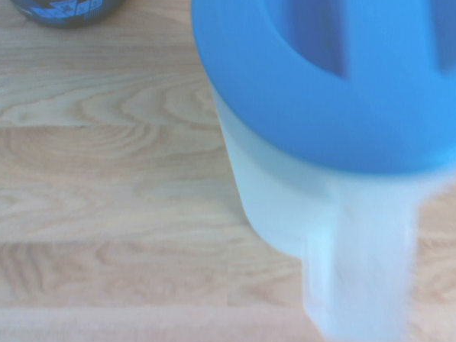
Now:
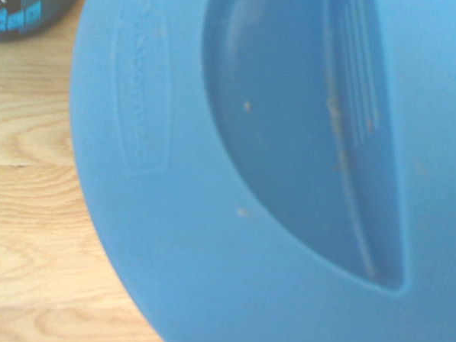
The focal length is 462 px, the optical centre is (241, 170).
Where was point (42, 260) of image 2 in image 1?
[102, 202]
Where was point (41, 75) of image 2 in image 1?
[100, 54]
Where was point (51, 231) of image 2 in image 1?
[109, 179]
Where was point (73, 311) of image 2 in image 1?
[129, 244]
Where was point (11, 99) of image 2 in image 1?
[75, 74]
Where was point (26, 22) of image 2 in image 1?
[90, 10]
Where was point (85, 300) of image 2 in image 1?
[138, 234]
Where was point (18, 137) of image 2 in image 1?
[81, 103]
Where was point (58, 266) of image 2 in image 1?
[115, 207]
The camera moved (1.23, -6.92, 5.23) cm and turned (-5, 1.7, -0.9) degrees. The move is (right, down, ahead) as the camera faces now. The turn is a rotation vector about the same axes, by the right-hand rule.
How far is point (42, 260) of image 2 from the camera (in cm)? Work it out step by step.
Match in image 1: (102, 202)
Lens distortion: small
Without the rotation = (102, 202) rotated by (5, -1.7, 0.9) degrees = (87, 159)
Disparity in y = 159 - 260 = -101 px
Pixels from centre = 159 - 170 = -11 px
Depth = (focal length * move down - pixels from centre * move ahead) / disparity = (462 * (-6.92) - (-11) * 5.23) / (-101) = (-3197.04 - (-57.53)) / (-101) = -3139.51 / (-101) = 31.1 cm
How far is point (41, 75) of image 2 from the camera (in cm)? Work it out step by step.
Match in image 1: (100, 54)
Lens distortion: small
Without the rotation = (100, 54) rotated by (5, -1.7, 0.9) degrees = (83, 6)
Disparity in y = 6 - 75 = -69 px
Pixels from centre = 6 - 170 = -164 px
Depth = (focal length * move down - pixels from centre * move ahead) / disparity = (462 * (-6.92) - (-164) * 5.23) / (-69) = (-3197.04 - (-857.72)) / (-69) = -2339.32 / (-69) = 33.9 cm
